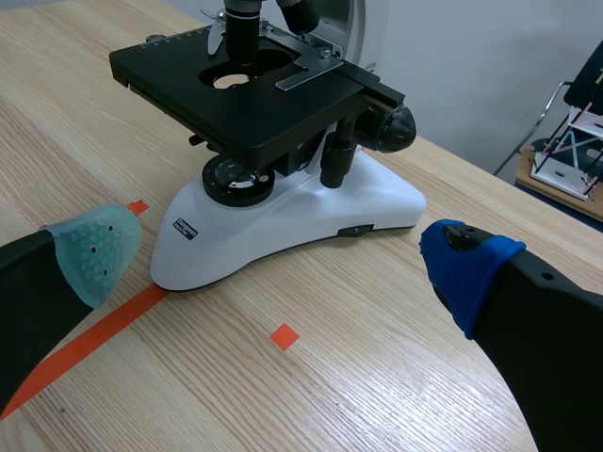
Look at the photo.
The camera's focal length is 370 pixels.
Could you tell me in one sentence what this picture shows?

A white and black microscope stands on a light wood-grain table marked with red-orange tape, with two black gripper fingers, one tipped in teal and the other wrapped in blue, reaching in from the sides.

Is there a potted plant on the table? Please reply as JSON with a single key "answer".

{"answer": "no"}

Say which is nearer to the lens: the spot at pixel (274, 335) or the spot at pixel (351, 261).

The spot at pixel (274, 335).

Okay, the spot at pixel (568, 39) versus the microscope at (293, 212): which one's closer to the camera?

The microscope at (293, 212).

